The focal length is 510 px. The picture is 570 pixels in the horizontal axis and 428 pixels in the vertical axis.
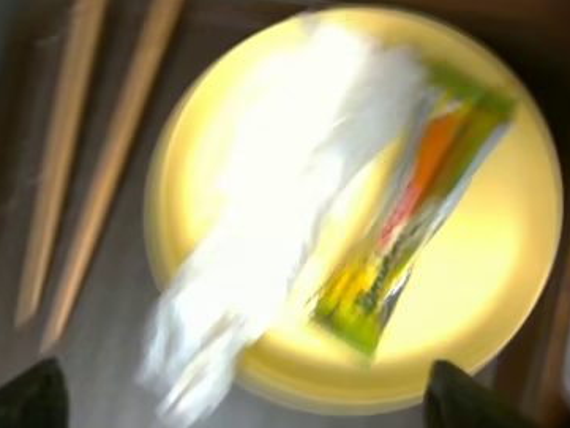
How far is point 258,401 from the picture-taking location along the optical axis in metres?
0.261

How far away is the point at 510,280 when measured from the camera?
244 millimetres

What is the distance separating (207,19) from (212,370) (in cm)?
18.2

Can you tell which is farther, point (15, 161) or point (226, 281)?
point (15, 161)

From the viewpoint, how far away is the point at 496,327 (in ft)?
0.787

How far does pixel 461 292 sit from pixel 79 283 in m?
0.197

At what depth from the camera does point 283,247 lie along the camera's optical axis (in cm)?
25.9

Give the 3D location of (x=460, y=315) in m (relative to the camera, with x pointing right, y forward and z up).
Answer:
(0.082, 0.250, -0.048)

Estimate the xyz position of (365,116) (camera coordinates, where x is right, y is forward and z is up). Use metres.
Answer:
(0.040, 0.262, 0.049)

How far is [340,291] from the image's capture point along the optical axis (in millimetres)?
251

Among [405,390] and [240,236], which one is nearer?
[405,390]

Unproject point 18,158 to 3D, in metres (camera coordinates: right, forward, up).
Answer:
(-0.152, 0.280, 0.032)

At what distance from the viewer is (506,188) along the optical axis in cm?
24.9

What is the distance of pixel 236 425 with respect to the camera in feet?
0.857

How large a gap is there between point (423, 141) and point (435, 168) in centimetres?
1.4

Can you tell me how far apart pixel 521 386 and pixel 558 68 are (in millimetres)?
154

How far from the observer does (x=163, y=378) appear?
0.742 feet

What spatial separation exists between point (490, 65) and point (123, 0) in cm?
19.5

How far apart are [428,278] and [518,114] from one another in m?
0.086

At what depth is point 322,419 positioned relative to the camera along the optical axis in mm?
258

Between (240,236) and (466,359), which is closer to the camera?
(466,359)
